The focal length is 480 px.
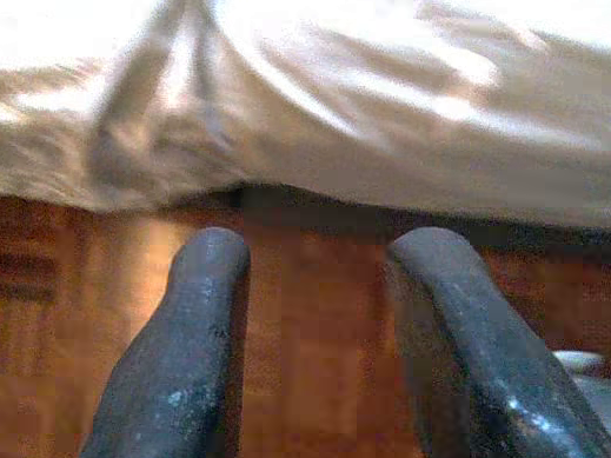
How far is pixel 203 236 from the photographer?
4.04 inches

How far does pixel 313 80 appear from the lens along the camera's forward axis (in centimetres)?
26.2

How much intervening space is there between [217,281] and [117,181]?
1.004 ft

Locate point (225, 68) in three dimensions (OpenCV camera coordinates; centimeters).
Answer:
(-4.6, -9.2, 26.7)

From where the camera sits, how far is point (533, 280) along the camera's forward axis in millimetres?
635

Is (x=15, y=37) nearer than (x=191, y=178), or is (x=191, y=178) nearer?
(x=15, y=37)

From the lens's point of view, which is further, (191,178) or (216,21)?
(191,178)

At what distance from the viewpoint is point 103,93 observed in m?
0.278

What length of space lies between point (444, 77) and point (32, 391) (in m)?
0.794

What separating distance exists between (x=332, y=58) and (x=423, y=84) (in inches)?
2.00

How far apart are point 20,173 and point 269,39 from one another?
24.5cm

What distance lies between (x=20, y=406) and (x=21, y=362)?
0.074m

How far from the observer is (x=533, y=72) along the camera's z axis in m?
0.245

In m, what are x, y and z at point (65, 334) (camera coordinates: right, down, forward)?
(-0.384, 0.169, 0.734)

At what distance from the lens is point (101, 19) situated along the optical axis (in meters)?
0.269

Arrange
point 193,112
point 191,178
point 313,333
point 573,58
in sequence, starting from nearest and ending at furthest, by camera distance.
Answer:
point 573,58 → point 193,112 → point 191,178 → point 313,333

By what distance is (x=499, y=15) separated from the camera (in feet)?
0.795

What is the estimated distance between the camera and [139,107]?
11.11 inches

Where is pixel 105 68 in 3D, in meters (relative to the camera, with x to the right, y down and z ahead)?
(-0.119, -0.095, 0.273)

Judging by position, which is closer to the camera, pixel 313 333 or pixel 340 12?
pixel 340 12

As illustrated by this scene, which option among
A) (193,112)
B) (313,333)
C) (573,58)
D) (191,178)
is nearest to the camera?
(573,58)

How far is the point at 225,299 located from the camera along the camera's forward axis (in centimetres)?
7.4

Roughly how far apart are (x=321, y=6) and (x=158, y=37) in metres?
0.095
